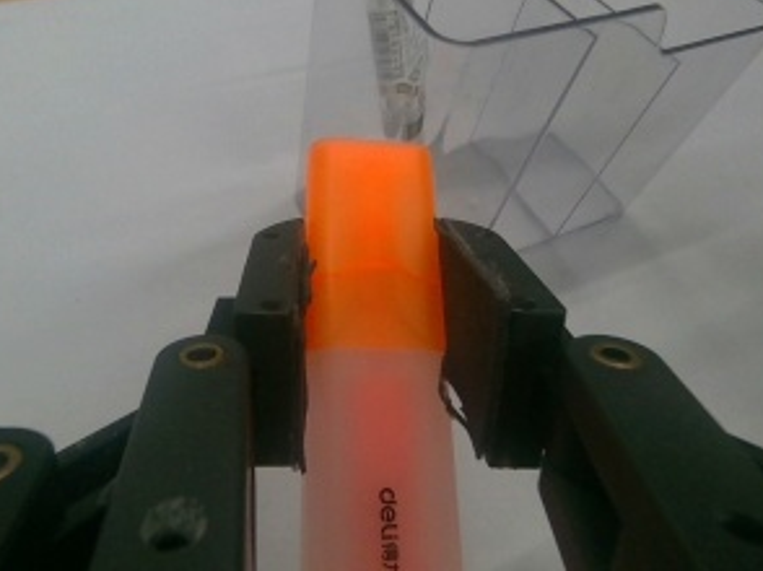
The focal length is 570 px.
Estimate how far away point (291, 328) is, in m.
0.073
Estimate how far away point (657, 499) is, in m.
0.049
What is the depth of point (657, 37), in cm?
13.6
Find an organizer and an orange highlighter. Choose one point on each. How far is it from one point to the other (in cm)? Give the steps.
Organizer: at (538, 58), depth ≈ 12.2 cm
Orange highlighter: at (380, 515), depth ≈ 7.3 cm
Offset across the image ≈ 8.7 cm
Depth offset = 12.2 − 7.3 = 4.9 cm
Total distance = √(offset across the image² + depth offset²) = √(8.7² + 4.9²) = 10.0 cm
